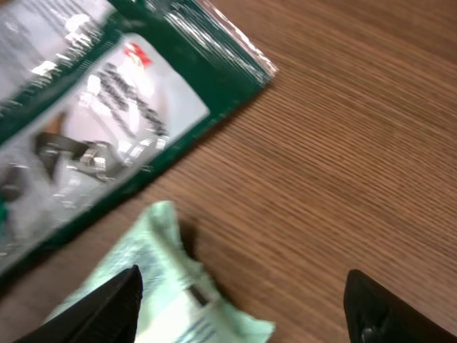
**Question:** how much further forward from the fingertips to the wipes packet @ 91,84
**Answer:** 9.6 centimetres or so.

**Question:** The gripper needs to line up with the wipes packet @ 91,84; what side-to-side move does that take?
**Answer:** Probably 8.1 centimetres left.

